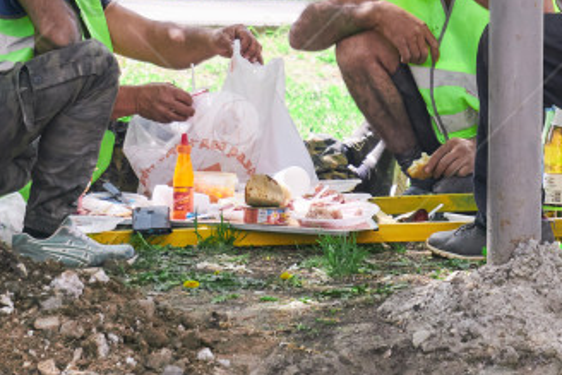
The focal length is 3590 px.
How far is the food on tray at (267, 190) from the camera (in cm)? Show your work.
Opposite edges: (244, 194), (290, 194)
Actual size ≈ 14.8 cm
Size in the image = 290 − 244 = 46 px
Depth = focal length × actual size / size in the image = 3590 × 14.8 / 46 = 1155.0 cm
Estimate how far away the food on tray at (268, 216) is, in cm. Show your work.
Opposite edges: (243, 215), (288, 216)
Actual size ≈ 14.2 cm
Size in the image = √((288 − 243)² + (216 − 215)²) = 45 px
Depth = focal length × actual size / size in the image = 3590 × 14.2 / 45 = 1132.8 cm
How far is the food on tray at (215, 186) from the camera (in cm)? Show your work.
Opposite edges: (193, 186), (237, 186)
Actual size ≈ 15.0 cm
Size in the image = 237 − 193 = 44 px
Depth = focal length × actual size / size in the image = 3590 × 15.0 / 44 = 1223.9 cm
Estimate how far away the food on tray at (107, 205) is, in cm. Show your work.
Opposite edges: (78, 206), (130, 209)
Actual size ≈ 17.3 cm
Size in the image = √((130 − 78)² + (209 − 206)²) = 52 px
Depth = focal length × actual size / size in the image = 3590 × 17.3 / 52 = 1194.4 cm
